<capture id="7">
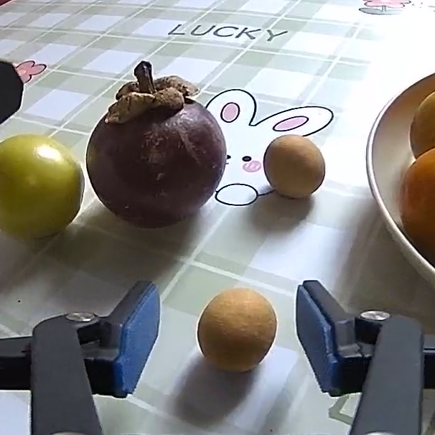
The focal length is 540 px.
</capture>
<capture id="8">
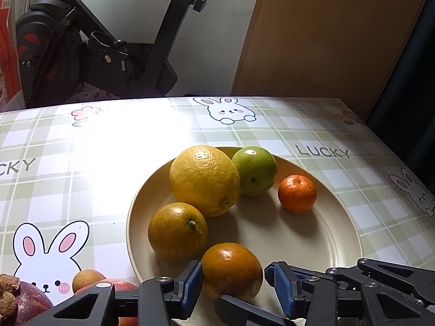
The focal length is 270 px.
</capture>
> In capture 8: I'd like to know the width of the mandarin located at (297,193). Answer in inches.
Somewhere near 1.5 in.
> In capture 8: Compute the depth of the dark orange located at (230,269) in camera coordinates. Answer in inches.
Looks like 5.6 in.
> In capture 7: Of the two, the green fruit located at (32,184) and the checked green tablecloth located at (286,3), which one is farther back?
The checked green tablecloth lies farther out.
